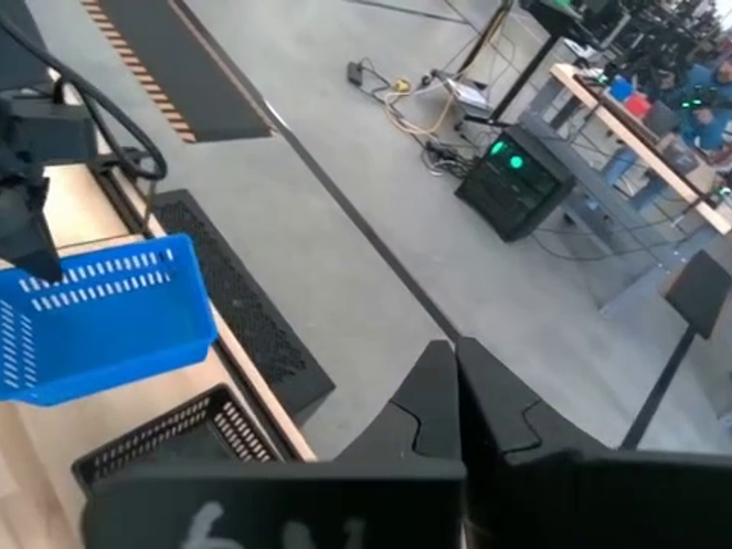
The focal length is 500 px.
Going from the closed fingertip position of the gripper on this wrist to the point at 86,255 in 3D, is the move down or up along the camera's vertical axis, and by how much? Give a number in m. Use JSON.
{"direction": "up", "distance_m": 0.035}

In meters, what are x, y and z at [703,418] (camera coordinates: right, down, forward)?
(1.985, 0.848, 2.739)

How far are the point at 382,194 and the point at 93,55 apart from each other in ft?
4.902

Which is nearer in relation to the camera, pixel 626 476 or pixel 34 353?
pixel 626 476

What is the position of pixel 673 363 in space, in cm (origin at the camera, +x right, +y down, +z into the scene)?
(195.1, 56.7, 297.8)

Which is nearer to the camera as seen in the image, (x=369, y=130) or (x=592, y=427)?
(x=592, y=427)

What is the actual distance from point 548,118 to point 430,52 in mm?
1550

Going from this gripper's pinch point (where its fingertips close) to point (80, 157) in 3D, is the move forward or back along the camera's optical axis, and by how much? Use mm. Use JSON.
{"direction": "forward", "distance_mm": 274}

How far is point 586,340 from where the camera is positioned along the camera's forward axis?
2.687 metres

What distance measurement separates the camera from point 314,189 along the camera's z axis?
95.94 inches

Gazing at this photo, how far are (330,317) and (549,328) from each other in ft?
4.287

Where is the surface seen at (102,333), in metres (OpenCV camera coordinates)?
(-0.228, 0.051, 0.441)

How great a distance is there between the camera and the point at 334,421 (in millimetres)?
1671

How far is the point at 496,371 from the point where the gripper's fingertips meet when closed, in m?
0.023

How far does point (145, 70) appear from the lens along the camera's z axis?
2425mm

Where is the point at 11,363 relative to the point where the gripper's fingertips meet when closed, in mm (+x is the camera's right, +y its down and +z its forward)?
(-277, 47, 267)

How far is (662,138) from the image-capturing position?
2575mm

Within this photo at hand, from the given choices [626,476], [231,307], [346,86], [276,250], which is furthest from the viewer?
[346,86]

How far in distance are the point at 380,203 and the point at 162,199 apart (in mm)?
1569

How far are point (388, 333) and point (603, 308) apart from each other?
5.414ft

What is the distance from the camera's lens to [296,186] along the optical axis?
237.8 cm

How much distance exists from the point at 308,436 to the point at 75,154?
1.359m

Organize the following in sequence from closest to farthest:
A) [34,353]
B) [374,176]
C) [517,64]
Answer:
[34,353], [374,176], [517,64]

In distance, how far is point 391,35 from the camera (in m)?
4.225

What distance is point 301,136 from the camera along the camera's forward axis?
8.765ft

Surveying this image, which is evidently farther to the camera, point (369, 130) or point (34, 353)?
point (369, 130)

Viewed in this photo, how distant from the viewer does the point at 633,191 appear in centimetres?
303.0
